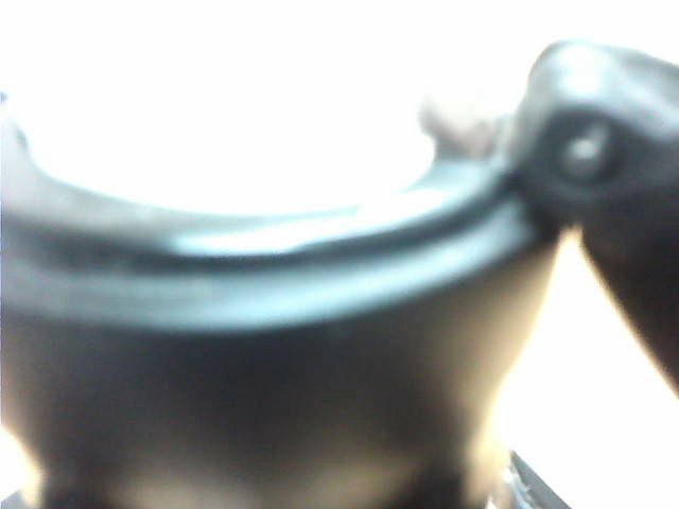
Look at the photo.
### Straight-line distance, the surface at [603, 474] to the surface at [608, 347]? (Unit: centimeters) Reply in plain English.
approx 10.2 cm

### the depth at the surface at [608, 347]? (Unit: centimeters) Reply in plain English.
Depth: 32.0 cm.

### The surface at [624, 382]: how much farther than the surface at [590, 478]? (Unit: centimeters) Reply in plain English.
About 5.4 cm.

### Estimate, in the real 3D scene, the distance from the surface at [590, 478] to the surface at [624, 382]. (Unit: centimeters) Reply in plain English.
Roughly 7.9 cm in a straight line.

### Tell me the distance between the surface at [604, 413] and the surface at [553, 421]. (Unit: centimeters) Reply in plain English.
Straight line: 3.2 cm.

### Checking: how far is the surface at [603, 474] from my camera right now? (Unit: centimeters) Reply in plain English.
It's about 24.2 cm away.

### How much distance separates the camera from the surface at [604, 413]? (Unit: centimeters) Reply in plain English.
27.4 cm.

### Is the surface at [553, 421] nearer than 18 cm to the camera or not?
no

